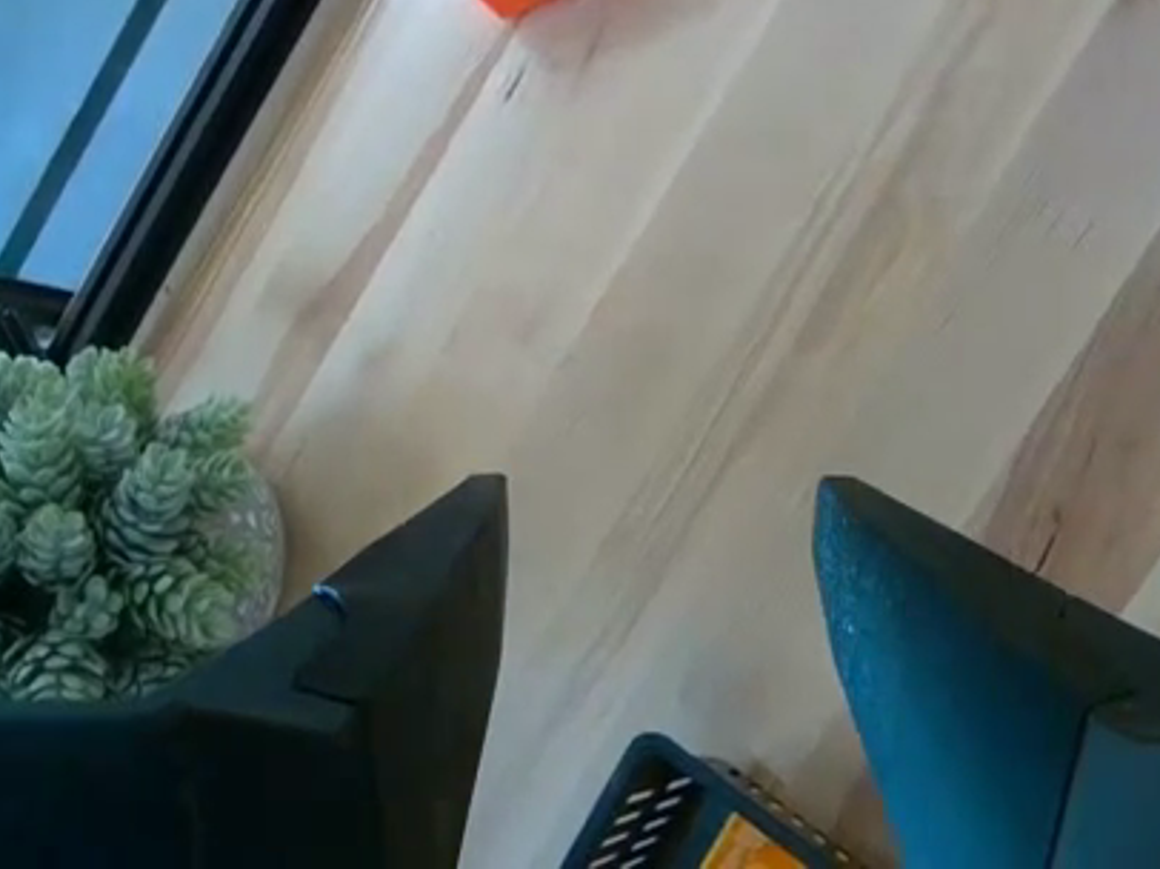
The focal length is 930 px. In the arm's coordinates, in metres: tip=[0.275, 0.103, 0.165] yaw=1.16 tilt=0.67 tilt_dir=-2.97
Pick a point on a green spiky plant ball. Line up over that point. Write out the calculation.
Green spiky plant ball: pixel (12, 513)
Going straight down, the gripper lands at: (875, 539)
Gap right in the image: about -0.208 m
Gap up in the image: about 0.007 m
Image right, in the arm's axes = (cos(yaw), sin(yaw)) = (cos(1.16), sin(1.16)) = (0.399, 0.917)
Image up, in the arm's axes = (-sin(yaw), cos(yaw)) = (-0.917, 0.399)
Move = gap right * image right + gap up * image up = -0.208 * (0.399, 0.917) + 0.007 * (-0.917, 0.399) = (-0.089, -0.188) m
New position = tip + move = (0.275, 0.103) + (-0.089, -0.188) = (0.186, -0.085) m
Distance to move = sqrt((-0.089)^2 + (-0.188)^2) = 0.208 m
Already lined up (within 0.02 m)? 0.208 >= 0.02, so no
